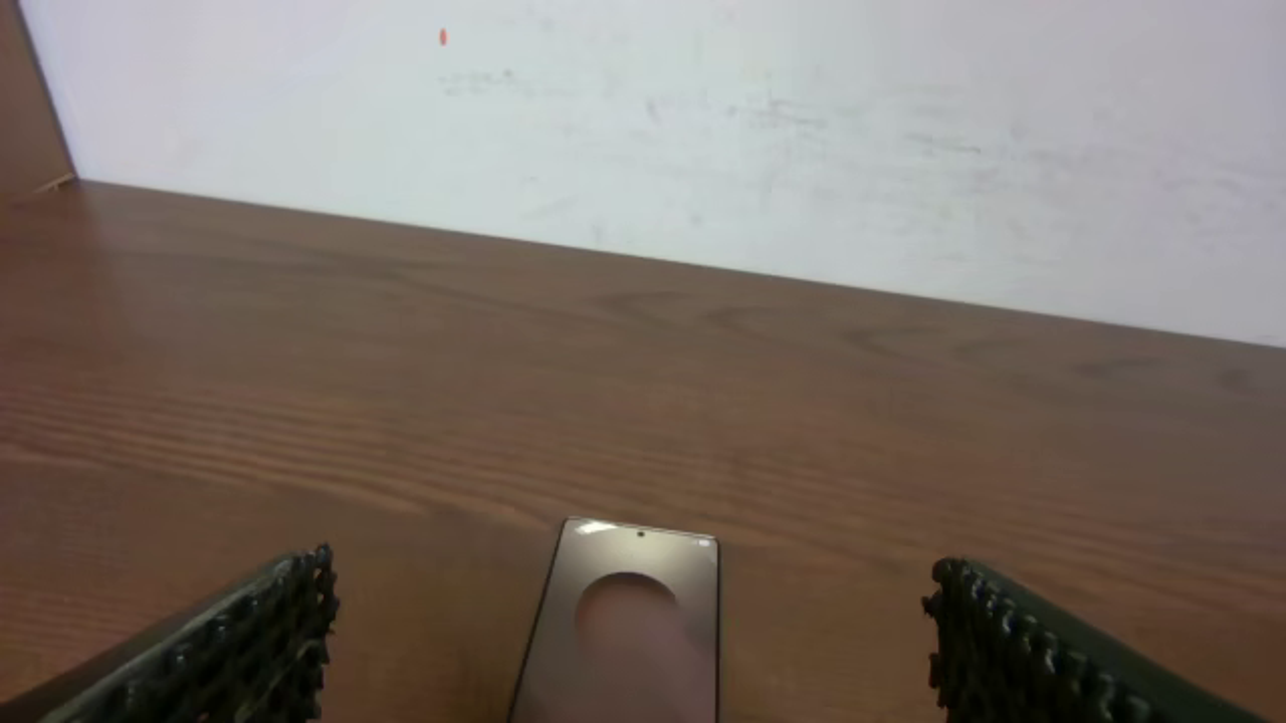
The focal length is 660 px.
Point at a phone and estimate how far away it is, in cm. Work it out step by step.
Location: (623, 645)
Endpoints: (537, 620), (718, 620)
Size in pixels = 718 - 537 = 181 px
Real size ≈ 7.8 cm
Distance = focal length × real size / size in pixels = 660 × 7.8 / 181 = 28.4 cm
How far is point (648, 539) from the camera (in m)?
0.316
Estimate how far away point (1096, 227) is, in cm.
58.6
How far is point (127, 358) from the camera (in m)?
0.387
